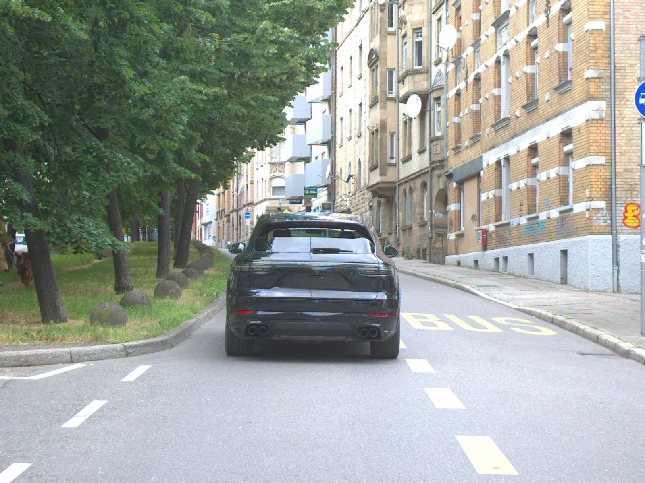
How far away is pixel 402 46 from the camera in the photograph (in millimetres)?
65882

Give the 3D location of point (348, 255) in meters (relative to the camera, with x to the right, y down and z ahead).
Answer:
(0.28, 0.15, 14.63)

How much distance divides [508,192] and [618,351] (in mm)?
25661

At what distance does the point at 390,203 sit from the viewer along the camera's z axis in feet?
236

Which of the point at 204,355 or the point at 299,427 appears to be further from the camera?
the point at 204,355

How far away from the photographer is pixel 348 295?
14597 mm

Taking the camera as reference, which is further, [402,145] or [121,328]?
[402,145]

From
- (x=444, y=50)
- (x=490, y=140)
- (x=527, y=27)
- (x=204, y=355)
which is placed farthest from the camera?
(x=444, y=50)

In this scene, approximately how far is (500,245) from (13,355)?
32.8m

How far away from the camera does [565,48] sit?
3667cm

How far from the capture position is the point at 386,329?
14512 millimetres

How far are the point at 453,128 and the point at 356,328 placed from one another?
4070cm

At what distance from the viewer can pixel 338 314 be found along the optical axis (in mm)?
14450

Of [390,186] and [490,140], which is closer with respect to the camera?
[490,140]

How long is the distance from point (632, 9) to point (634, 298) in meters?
7.80

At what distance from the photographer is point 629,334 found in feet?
65.5

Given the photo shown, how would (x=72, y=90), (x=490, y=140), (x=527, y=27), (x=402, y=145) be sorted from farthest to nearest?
(x=402, y=145), (x=490, y=140), (x=527, y=27), (x=72, y=90)

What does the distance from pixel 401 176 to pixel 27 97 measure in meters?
49.4

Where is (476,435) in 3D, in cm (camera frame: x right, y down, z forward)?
(112, 141, 1008)

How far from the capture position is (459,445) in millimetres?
9580

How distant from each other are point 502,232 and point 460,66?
10.5m

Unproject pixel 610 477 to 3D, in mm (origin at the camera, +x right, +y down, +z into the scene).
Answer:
(1779, 1447, 8503)

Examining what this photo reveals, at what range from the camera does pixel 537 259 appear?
39733mm
